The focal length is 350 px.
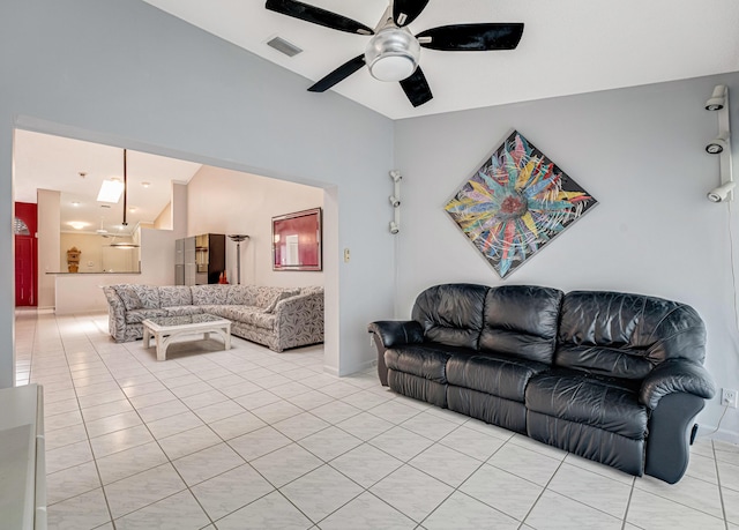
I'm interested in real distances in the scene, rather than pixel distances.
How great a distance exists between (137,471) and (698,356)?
142 inches

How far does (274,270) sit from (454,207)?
159 inches

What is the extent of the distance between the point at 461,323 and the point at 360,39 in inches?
102

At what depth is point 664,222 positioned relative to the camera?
2.74m

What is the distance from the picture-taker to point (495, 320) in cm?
316

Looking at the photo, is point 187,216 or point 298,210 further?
point 187,216

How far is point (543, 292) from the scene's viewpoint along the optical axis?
3.03 metres

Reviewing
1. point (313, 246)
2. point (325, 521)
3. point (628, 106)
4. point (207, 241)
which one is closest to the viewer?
point (325, 521)

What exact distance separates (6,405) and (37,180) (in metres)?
9.80

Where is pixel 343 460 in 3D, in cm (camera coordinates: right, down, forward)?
(-17, 124, 223)

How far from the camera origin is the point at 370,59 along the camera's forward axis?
204cm

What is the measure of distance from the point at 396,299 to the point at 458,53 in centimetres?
268

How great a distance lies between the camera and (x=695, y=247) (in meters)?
2.62

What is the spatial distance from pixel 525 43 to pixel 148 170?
358 inches

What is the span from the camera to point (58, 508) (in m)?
1.76

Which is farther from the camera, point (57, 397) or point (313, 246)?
point (313, 246)

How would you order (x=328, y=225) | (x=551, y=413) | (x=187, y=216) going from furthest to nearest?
(x=187, y=216)
(x=328, y=225)
(x=551, y=413)

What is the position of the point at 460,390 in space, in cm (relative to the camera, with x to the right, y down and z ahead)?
(73, 102, 283)

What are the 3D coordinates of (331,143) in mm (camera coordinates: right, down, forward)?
(-391, -1262, 3650)

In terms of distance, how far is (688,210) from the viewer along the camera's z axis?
8.70 ft

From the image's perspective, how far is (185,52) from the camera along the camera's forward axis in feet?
8.45

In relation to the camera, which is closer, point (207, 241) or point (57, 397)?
point (57, 397)

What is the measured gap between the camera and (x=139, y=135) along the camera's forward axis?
7.72 feet
